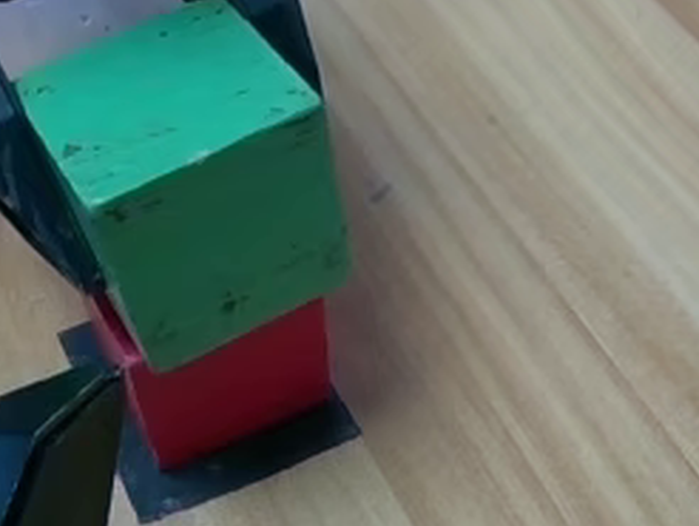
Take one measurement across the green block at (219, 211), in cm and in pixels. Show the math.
Actual span ≈ 5.6 cm
Edge pixels: (136, 25), (269, 321)
Apparent span = √((269 − 136)² + (321 − 25)²) = 325 px
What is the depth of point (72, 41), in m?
0.311
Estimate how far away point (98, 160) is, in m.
0.171
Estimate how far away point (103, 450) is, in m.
0.116
